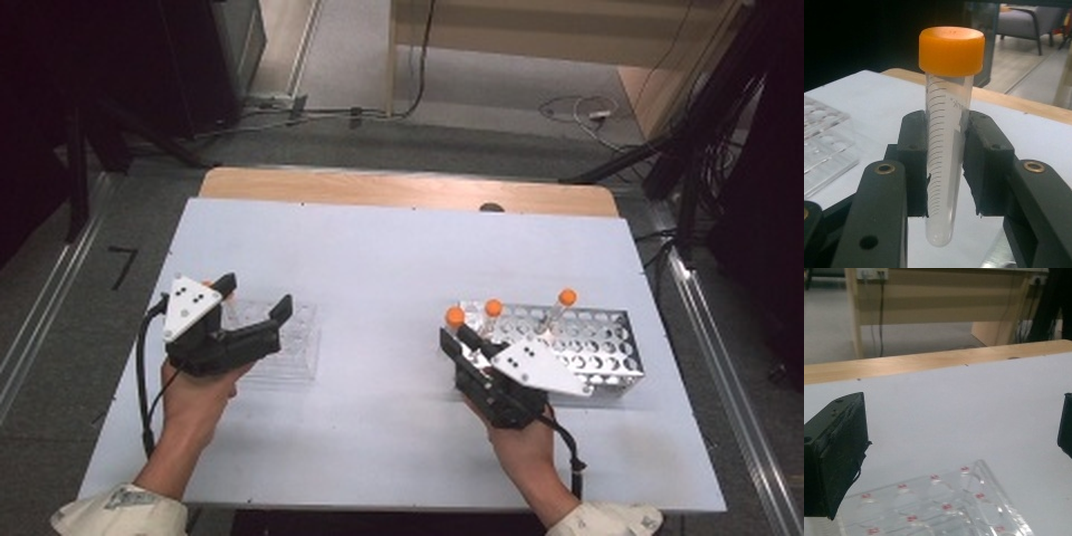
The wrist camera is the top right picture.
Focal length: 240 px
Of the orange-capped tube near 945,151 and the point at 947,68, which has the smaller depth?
The point at 947,68, it seems.
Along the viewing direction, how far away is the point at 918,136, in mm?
It's 83 mm away.
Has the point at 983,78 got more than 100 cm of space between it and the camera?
yes
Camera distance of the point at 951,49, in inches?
About 2.6 in.
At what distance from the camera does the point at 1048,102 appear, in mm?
It's roughly 2068 mm from the lens.
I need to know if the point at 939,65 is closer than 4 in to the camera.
yes
